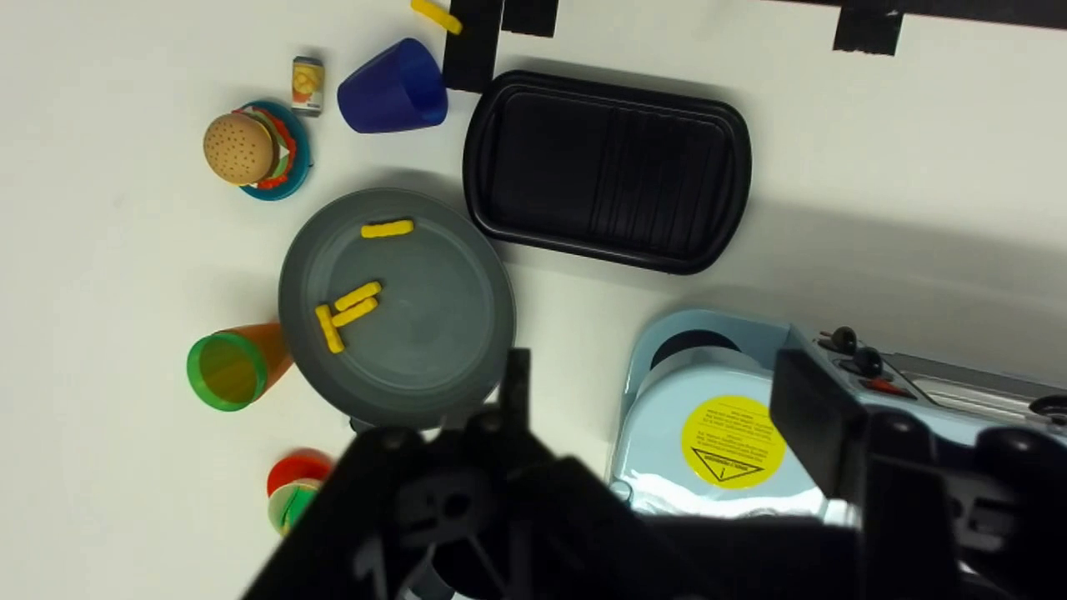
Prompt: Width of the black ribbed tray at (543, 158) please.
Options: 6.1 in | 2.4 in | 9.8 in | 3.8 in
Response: 6.1 in

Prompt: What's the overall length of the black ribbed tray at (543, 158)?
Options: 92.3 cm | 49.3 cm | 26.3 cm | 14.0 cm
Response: 26.3 cm

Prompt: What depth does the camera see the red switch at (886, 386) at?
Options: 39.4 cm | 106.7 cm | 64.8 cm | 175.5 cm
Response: 39.4 cm

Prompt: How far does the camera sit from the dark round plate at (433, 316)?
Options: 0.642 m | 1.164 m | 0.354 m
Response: 0.642 m

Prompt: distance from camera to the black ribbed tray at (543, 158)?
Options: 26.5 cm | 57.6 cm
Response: 57.6 cm

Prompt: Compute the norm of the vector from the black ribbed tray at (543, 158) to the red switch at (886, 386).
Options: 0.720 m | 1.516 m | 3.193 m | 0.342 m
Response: 0.342 m

